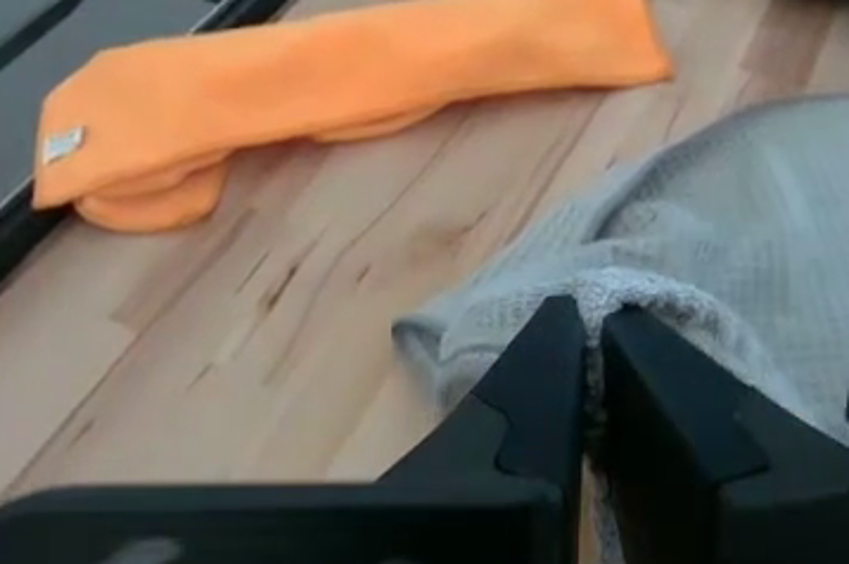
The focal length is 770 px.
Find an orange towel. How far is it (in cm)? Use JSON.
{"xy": [333, 79], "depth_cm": 46.0}
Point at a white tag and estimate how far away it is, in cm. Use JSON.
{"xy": [60, 145], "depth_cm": 44.3}
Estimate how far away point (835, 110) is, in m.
0.45
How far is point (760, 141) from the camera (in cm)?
43.5
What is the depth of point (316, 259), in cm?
41.9
